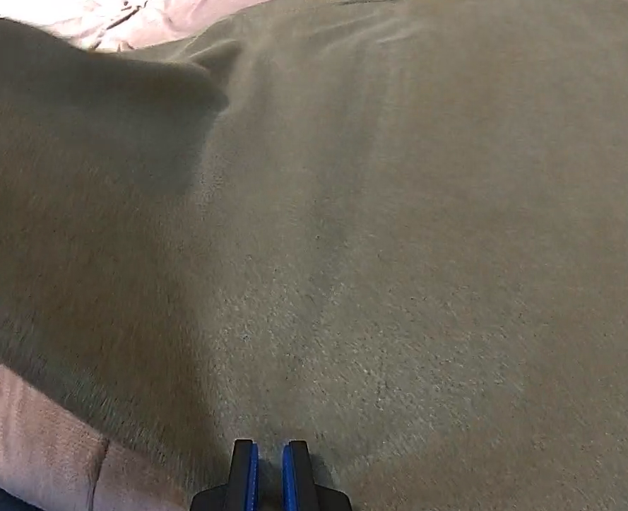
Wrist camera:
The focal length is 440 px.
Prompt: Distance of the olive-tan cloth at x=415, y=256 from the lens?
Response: Roughly 14.0 cm.

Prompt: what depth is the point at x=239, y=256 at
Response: Roughly 15.5 cm.

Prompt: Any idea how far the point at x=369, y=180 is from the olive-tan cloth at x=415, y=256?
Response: Roughly 3.7 cm.

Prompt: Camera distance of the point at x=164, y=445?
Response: Roughly 11.4 cm.

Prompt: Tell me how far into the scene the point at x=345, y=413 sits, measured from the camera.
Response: Roughly 11.8 cm.

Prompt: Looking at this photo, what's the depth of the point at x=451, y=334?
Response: Roughly 12.2 cm.

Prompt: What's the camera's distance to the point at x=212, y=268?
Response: Roughly 15.3 cm.

